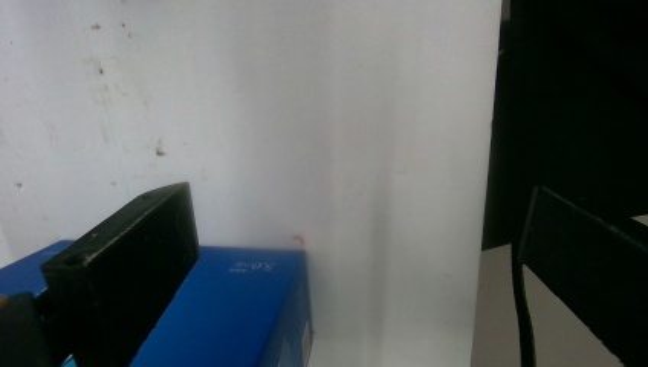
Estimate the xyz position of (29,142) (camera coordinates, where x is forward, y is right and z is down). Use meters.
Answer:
(0.292, -0.261, -0.036)

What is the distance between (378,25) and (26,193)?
34.8 cm

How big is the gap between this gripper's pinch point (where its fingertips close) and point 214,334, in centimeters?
13.5

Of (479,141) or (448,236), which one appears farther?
(448,236)

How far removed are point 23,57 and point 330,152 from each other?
26.1 centimetres

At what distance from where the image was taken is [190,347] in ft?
0.60

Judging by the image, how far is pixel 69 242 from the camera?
0.31m

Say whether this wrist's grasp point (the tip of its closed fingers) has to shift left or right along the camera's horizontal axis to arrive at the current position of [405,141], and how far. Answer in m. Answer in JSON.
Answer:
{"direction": "right", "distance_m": 0.050}

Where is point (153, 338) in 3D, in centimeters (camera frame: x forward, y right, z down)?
(19.2, -9.9, 9.0)

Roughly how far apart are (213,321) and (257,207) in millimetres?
100

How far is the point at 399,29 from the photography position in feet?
0.72

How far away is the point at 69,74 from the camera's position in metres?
0.27

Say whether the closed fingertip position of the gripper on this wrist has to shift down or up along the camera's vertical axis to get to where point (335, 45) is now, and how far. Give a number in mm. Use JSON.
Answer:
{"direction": "up", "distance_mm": 103}

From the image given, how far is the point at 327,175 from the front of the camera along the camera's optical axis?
258 mm

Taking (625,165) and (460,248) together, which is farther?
(625,165)

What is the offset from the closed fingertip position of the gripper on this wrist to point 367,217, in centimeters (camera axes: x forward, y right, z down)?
(15.1, 2.5, 2.0)

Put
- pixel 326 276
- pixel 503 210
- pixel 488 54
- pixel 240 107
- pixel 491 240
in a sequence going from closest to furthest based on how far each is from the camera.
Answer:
pixel 488 54, pixel 240 107, pixel 326 276, pixel 503 210, pixel 491 240

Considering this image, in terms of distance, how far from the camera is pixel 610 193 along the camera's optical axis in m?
0.31

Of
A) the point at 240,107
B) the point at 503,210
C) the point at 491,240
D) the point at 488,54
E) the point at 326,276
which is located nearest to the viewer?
the point at 488,54

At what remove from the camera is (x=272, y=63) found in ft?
0.78

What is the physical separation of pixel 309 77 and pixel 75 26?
0.610 ft

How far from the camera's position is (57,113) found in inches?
10.96

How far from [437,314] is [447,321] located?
11mm

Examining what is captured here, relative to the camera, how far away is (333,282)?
0.29m

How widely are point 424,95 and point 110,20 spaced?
238 millimetres

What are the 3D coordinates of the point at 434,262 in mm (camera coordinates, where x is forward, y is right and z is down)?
(267, 89, 63)

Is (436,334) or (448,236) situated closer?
(448,236)
